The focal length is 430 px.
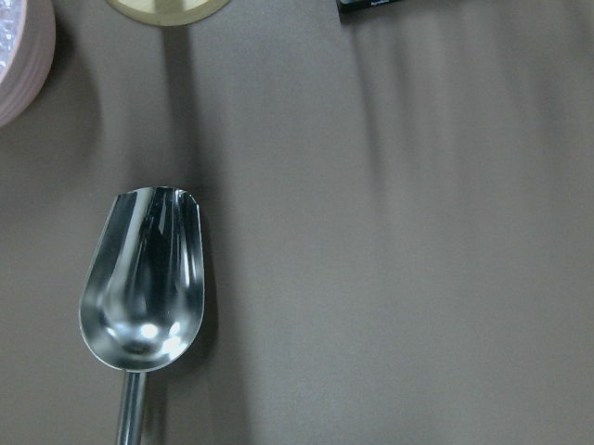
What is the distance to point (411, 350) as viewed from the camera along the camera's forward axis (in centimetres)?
36.6

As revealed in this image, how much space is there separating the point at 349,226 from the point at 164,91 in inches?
7.71

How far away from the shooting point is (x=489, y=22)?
0.359 metres

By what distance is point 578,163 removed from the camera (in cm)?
35.9

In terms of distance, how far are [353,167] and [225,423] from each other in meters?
0.247

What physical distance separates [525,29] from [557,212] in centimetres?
15.7

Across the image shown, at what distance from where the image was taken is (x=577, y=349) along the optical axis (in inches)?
14.28

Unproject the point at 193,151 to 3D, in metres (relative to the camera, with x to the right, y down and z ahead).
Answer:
(-0.090, -0.060, 0.368)

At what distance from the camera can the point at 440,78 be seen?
1.184 feet

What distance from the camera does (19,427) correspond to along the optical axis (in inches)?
14.82

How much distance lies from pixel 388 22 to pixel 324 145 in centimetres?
11.6

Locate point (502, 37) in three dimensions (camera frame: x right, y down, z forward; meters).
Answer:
(0.171, -0.154, 0.359)

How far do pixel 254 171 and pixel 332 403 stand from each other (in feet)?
0.692

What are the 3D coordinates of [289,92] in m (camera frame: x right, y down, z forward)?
(-0.008, -0.110, 0.365)

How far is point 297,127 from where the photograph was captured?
36.5 centimetres

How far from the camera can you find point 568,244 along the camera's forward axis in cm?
36.1

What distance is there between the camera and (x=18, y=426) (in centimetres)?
37.6

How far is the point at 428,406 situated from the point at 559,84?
0.294 meters
